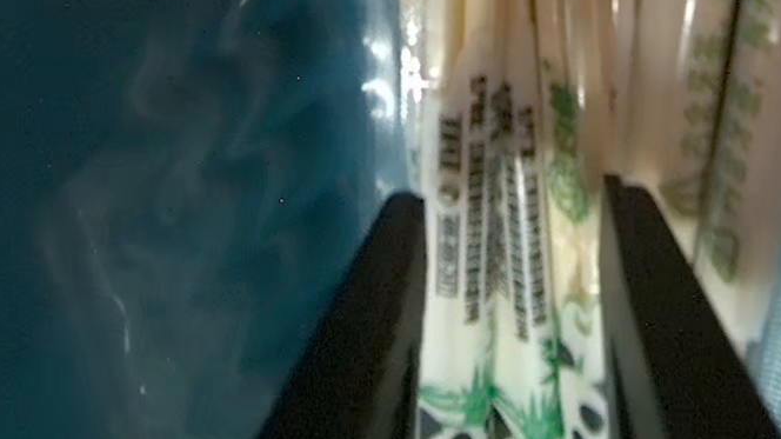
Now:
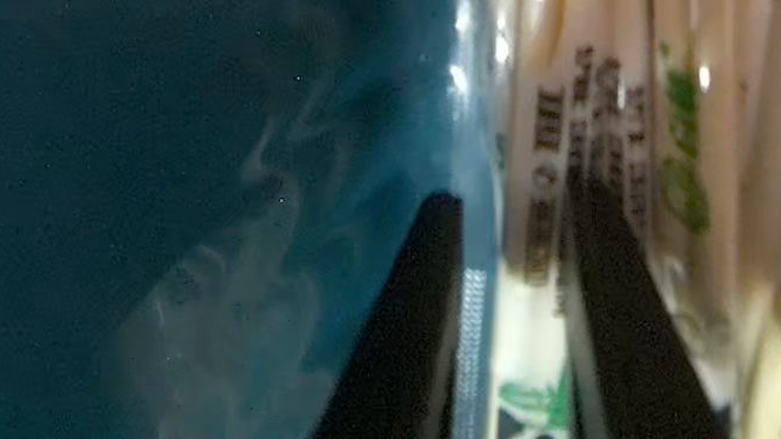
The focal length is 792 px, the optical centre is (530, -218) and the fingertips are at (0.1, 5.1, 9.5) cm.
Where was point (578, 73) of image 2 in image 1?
[474, 100]
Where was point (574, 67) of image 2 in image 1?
[470, 95]
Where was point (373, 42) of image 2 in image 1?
[303, 68]
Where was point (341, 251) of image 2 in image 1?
[273, 260]
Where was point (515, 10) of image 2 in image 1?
[422, 41]
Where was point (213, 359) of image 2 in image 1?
[156, 360]
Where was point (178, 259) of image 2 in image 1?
[120, 269]
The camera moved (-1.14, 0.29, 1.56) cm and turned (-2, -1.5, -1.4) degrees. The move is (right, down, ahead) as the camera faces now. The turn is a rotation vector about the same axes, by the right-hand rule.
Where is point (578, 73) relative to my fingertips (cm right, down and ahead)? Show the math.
Same point in image 1: (474, 100)
Lens distortion: small
With the camera's turn undone = (474, 100) rotated by (2, 1.5, 1.4) degrees = (488, 67)
Parallax in x = 488 - 578 = -90 px
Pixels from centre = 488 - 530 = -42 px
Depth = (focal length × move right - pixels from centre × move ahead) / parallax = (792 × (-1.14) - (-42) × 1.56) / (-90) = (-902.88 - (-65.52)) / (-90) = -837.36 / (-90) = 9.3 cm
Right of the camera ≈ 0.6 cm
Down from the camera ≈ 3.2 cm
From the fingertips = (right, down, depth) - fingertips = (0.6, 3.2, 9.3) - (0.1, 5.1, 9.5) = (0.5, -1.9, -0.2) cm
Between the fingers? maybe
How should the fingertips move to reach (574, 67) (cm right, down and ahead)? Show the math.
Same point in image 1: (470, 95)
Lens distortion: small
With the camera's turn undone = (470, 95) rotated by (2, 1.5, 1.4) degrees = (484, 62)
Parallax in x = 484 - 574 = -90 px
Pixels from centre = 484 - 530 = -46 px
Depth = (focal length × move right - pixels from centre × move ahead) / parallax = (792 × (-1.14) - (-46) × 1.56) / (-90) = (-902.88 - (-71.76)) / (-90) = -831.12 / (-90) = 9.2 cm
Right of the camera ≈ 0.5 cm
Down from the camera ≈ 3.1 cm
From the fingertips = (right, down, depth) - fingertips = (0.5, 3.1, 9.2) - (0.1, 5.1, 9.5) = (0.4, -2.0, -0.3) cm
Between the fingers? no
